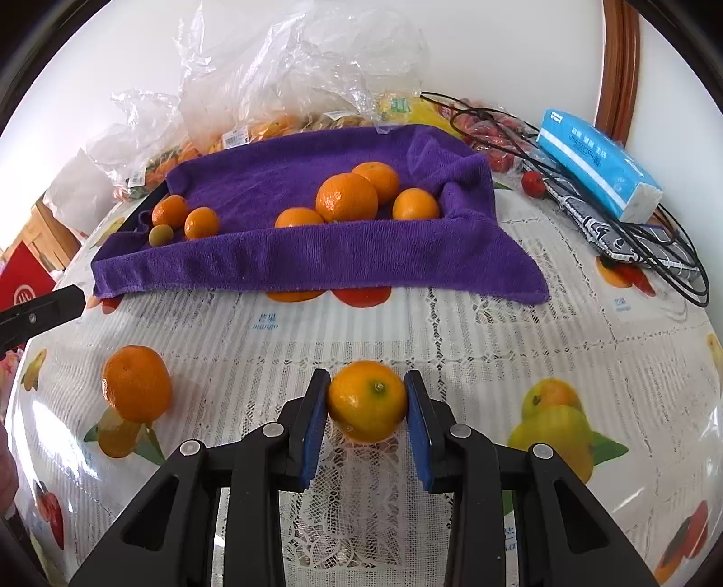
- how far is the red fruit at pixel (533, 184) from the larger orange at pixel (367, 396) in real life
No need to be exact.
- 26 cm
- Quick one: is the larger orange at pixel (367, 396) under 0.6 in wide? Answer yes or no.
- no
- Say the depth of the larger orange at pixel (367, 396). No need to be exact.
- 10 cm
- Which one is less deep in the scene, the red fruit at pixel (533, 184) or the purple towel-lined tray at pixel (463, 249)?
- the purple towel-lined tray
